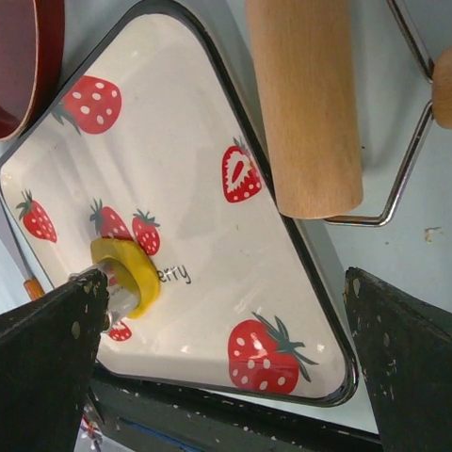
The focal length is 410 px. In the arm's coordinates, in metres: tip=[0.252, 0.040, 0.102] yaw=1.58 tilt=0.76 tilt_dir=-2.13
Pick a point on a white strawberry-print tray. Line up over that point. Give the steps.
White strawberry-print tray: at (130, 169)
Spot straight below the gripper: (293, 223)
Offset right in the picture ≈ -0.159 m
Offset up in the picture ≈ -0.021 m (as if seen from straight overhead; perspective puts the point's pixel above the landing spot)
Picture right, in the arm's axes = (cos(yaw), sin(yaw)) = (cos(1.58), sin(1.58)) = (-0.009, 1.000)
Picture up, in the arm's axes = (-sin(yaw), cos(yaw)) = (-1.000, -0.009)
Move = offset right * picture right + offset up * picture up = -0.159 * (-0.009, 1.000) + (-0.021) * (-1.000, -0.009) = (0.022, -0.159) m
New position = tip + move = (0.252, 0.040) + (0.022, -0.159) = (0.274, -0.119) m
Distance to move = sqrt(0.022^2 + (-0.159)^2) = 0.161 m
Already lined up (within 0.02 m)? 0.161 >= 0.02, so no
